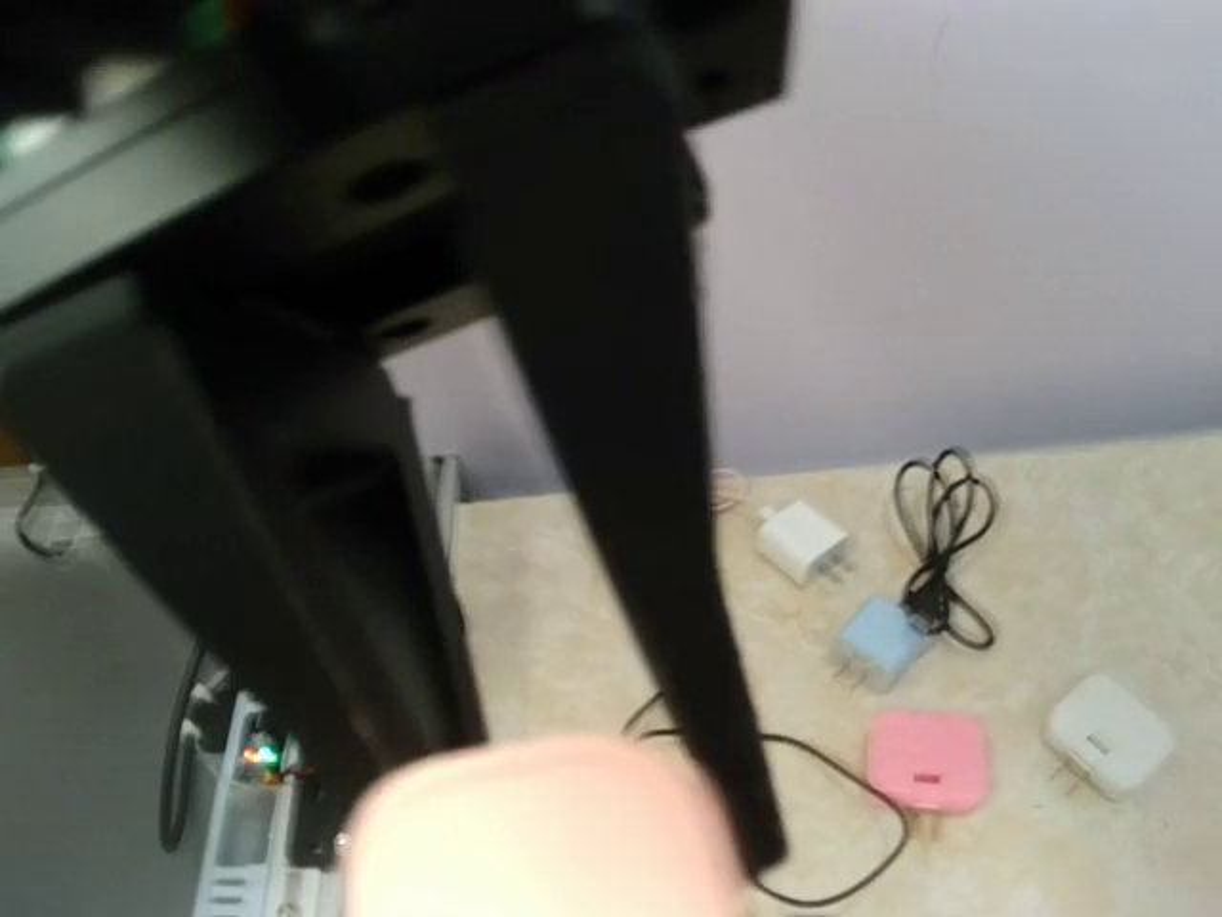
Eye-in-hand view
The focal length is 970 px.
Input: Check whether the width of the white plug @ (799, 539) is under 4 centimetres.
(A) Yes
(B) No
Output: B
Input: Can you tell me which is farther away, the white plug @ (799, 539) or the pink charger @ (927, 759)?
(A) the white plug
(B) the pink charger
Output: A
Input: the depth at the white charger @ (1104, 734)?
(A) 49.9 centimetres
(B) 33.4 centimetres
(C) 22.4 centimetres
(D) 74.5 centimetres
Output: A
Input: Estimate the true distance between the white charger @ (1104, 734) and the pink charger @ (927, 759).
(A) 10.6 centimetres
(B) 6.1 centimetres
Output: A
